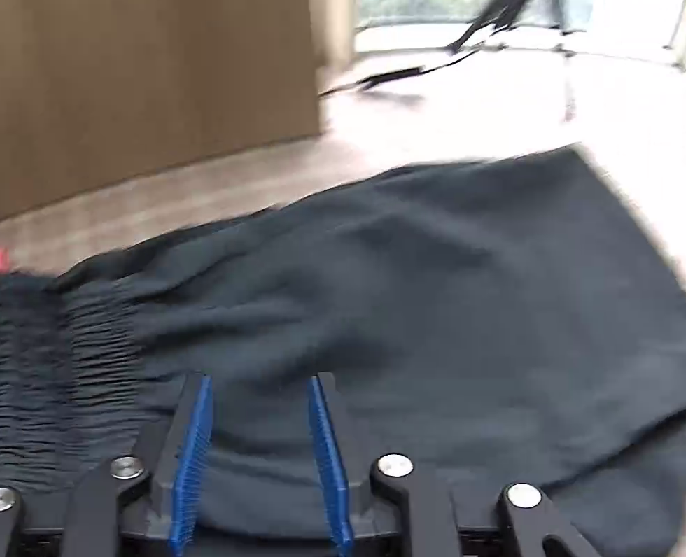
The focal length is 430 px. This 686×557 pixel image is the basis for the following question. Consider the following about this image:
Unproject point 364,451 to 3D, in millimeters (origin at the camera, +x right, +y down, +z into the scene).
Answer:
(5, 34, 80)

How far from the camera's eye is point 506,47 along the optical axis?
1.814 feet

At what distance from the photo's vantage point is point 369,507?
0.227ft

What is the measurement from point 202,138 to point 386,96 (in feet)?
0.678

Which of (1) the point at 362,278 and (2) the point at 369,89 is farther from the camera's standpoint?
(2) the point at 369,89

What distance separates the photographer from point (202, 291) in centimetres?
20.7

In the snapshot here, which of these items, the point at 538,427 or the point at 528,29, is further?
the point at 528,29

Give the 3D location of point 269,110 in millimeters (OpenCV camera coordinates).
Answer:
(-59, -143, 345)

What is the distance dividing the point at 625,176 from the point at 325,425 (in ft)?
1.584

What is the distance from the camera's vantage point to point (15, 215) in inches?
11.78

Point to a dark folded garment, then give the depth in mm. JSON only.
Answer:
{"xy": [444, 287], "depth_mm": 270}

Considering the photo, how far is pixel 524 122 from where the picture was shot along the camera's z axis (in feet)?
1.428

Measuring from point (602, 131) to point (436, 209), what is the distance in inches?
13.36

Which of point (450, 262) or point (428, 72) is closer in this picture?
point (450, 262)

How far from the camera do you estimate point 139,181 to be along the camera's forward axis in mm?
331

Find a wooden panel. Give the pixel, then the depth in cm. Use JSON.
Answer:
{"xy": [23, 6], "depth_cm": 20.0}

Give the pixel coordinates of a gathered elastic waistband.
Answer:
(57, 343)

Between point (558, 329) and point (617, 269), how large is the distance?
10.1cm

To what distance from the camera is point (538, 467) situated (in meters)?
0.208

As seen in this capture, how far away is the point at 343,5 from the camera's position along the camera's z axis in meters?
0.400
